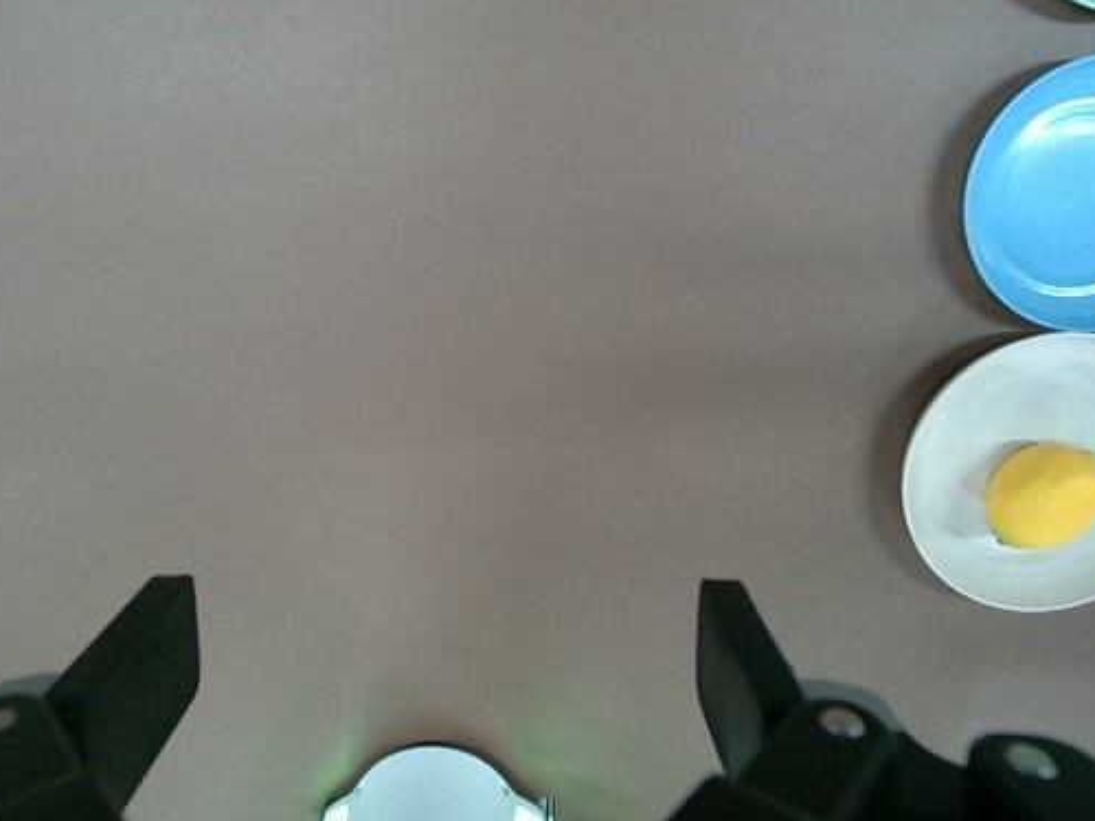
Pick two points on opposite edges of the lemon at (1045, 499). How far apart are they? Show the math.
Physical span ≈ 7.6 cm
Edge pixels: (1045, 442), (1045, 547)
Span in pixels = 547 - 442 = 105 px
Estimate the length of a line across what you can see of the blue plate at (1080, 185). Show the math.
Physical span ≈ 19.3 cm
Edge pixels: (1079, 60), (1079, 330)
Span in pixels = 330 - 60 = 270 px
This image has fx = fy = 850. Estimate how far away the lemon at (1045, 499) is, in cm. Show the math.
Depth = focal length · physical span / span in pixels = 850 · 7.6 / 105 = 61.5 cm
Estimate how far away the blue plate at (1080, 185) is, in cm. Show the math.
Depth = focal length · physical span / span in pixels = 850 · 19.3 / 270 = 60.8 cm
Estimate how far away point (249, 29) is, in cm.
59.9
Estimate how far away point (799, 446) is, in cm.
66.1
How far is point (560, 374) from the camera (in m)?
0.649
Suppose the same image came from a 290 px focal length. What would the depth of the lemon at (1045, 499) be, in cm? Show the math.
Depth = focal length · physical span / span in pixels = 290 · 7.6 / 105 = 21.0 cm
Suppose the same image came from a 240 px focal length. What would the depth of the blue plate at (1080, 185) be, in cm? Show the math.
Depth = focal length · physical span / span in pixels = 240 · 19.3 / 270 = 17.2 cm
